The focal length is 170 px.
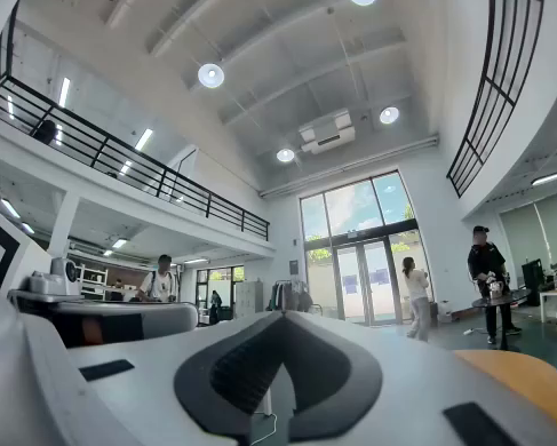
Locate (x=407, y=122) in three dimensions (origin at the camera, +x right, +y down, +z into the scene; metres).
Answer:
(4.084, -3.208, 4.214)

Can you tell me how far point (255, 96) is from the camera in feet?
13.09

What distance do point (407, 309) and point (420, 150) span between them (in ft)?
14.82

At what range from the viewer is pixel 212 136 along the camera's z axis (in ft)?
14.67

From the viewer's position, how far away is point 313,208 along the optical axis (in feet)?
18.84

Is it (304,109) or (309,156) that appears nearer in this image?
(304,109)

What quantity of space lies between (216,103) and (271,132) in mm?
1850

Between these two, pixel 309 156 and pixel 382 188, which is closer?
pixel 382 188

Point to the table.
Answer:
(519,383)

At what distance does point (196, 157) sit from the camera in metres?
4.20

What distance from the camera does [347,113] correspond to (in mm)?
3683

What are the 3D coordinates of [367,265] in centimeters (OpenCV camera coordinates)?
(244.6, 118.5, 432.2)

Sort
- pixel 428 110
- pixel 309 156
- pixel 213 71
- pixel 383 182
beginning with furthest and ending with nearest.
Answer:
pixel 309 156
pixel 383 182
pixel 428 110
pixel 213 71

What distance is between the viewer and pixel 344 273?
460.3 centimetres

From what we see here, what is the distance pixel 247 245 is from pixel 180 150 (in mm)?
3614

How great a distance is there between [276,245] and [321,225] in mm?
1665

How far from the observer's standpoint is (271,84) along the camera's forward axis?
3706 millimetres

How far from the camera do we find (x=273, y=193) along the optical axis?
617.6 cm
